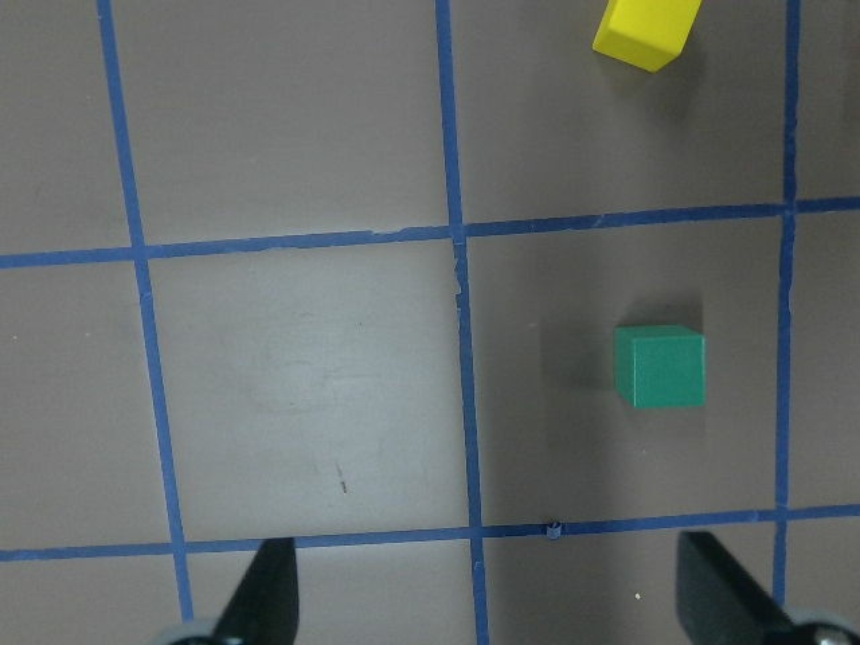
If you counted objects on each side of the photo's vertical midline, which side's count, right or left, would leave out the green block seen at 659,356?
left
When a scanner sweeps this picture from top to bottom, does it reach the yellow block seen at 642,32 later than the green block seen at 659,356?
no
